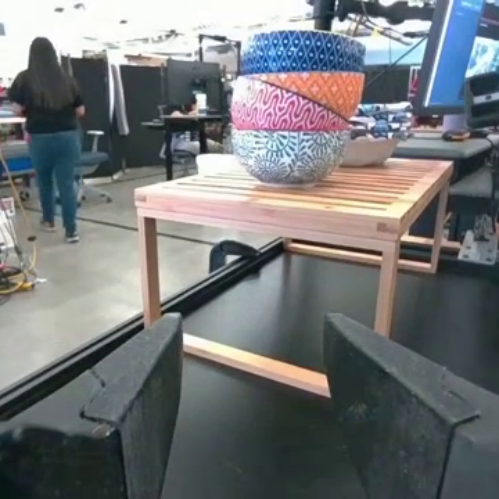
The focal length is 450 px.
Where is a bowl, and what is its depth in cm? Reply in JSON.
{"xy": [290, 158], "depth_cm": 40.8}
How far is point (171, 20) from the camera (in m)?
5.00
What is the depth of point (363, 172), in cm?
52.6
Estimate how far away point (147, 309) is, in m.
0.49
